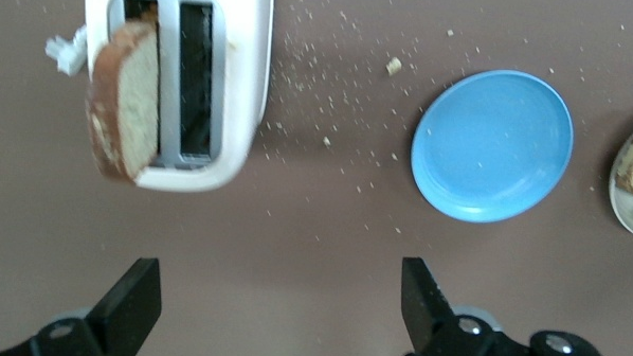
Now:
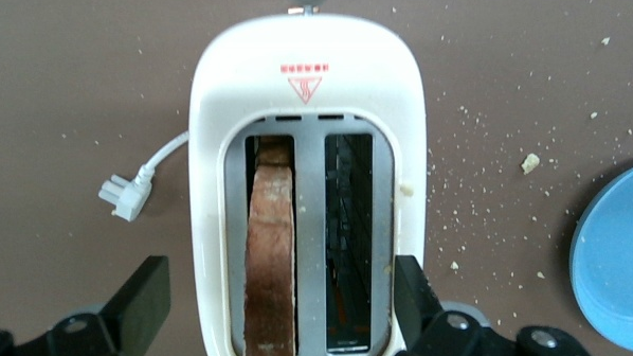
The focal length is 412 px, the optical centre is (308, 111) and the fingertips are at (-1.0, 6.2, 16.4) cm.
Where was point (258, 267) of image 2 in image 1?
[101, 63]
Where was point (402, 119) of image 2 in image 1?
out of view
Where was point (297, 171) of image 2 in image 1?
[160, 26]
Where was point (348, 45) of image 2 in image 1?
out of view
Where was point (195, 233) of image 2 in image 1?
[89, 63]
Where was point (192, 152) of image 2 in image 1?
[87, 4]
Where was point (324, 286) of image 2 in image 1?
[179, 110]
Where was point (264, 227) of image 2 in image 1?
[113, 46]
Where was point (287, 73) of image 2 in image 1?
out of view
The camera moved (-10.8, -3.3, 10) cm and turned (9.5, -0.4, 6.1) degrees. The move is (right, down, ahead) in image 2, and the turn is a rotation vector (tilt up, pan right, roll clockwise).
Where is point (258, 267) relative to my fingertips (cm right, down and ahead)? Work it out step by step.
Same point in image 1: (101, 63)
Lens distortion: small
With the camera's turn undone = (101, 63) rotated by (-9.5, 0.4, -6.1) degrees = (105, 153)
Shift in x = 105 − 258 = -153 px
Pixels from centre = 105 − 308 = -203 px
Depth = (focal length × move right − pixels from centre × move ahead) ÷ shift = (412 × (-10.8) − (-203) × 10) ÷ (-153) = (-4449.6 − (-2030)) ÷ (-153) = -2419.6 ÷ (-153) = 15.8 cm
Right of the camera = (x − centre x) × depth ÷ focal length = (258 − 308) × 15.8 ÷ 412 = -1.9 cm
Down from the camera = (y − centre y) × depth ÷ focal length = (267 − 111) × 15.8 ÷ 412 = 6.0 cm
From the fingertips = (right, down, depth) − fingertips = (-1.9, 6.0, 15.8) − (-1.0, 6.2, 16.4) = (-0.9, -0.2, -0.6) cm
Is that point where the fingertips would close? yes
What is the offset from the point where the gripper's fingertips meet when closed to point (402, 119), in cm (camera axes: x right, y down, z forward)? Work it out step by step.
Same point in image 1: out of view, so can't triangulate
Estimated depth ≈ 21.3 cm
Right of the camera = (x − centre x) × depth ÷ focal length = (402 − 308) × 21.3 ÷ 412 = 4.9 cm
Down from the camera = (y − centre y) × depth ÷ focal length = (119 − 111) × 21.3 ÷ 412 = 0.4 cm
From the fingertips = (right, down, depth) − fingertips = (4.9, 0.4, 21.3) − (-1.0, 6.2, 16.4) = (5.9, -5.8, 4.9) cm
Is that point where the fingertips would close? no
